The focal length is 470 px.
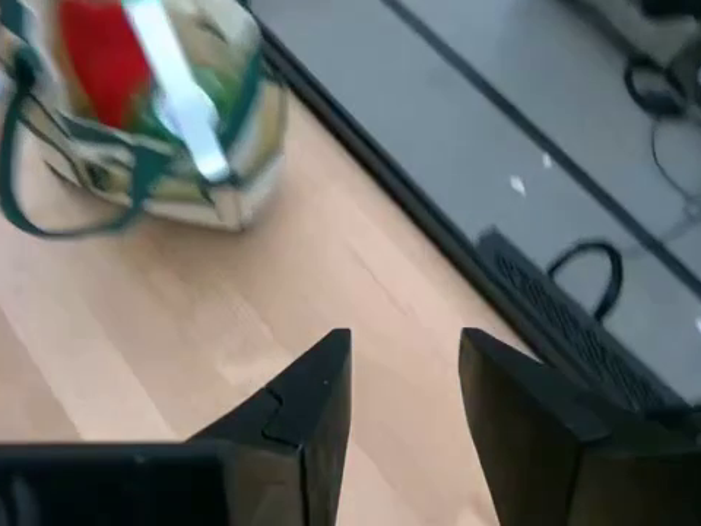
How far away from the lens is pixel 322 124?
459 mm

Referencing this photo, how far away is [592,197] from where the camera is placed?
159.6cm

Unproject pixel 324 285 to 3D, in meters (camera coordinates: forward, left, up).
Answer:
(0.388, 0.021, -0.019)

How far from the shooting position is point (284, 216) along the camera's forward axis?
0.41 meters

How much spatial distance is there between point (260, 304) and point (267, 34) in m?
0.29

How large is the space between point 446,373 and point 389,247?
11.6cm

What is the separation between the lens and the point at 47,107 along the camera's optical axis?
26.7cm

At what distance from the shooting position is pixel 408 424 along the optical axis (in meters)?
0.35

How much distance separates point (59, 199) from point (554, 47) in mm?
2044

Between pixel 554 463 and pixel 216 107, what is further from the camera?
pixel 216 107

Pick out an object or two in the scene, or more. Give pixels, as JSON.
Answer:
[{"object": "bag", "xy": [234, 165]}]

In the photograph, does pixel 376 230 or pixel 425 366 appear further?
pixel 376 230

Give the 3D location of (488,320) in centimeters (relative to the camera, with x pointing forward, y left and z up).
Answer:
(39.8, -11.7, -4.9)

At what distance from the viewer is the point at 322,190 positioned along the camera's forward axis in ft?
1.40

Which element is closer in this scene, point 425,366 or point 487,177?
point 425,366

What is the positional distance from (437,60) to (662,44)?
3.019ft

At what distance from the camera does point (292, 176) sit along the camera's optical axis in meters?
0.43

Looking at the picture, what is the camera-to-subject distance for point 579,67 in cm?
188.1
